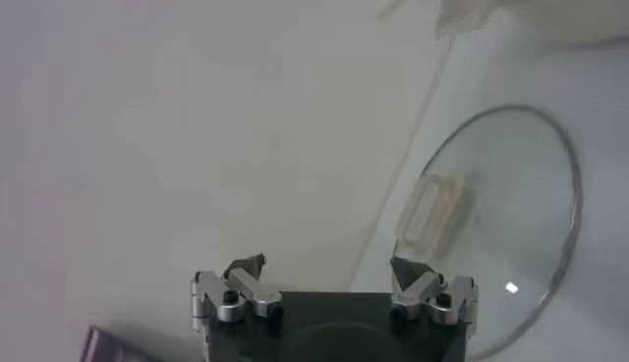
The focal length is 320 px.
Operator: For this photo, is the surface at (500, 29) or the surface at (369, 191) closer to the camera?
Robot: The surface at (500, 29).
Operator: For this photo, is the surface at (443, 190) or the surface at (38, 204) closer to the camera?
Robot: The surface at (443, 190).
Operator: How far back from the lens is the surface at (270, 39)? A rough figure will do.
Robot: Roughly 532 millimetres.
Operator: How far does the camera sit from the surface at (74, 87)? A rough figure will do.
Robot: Roughly 529 millimetres.
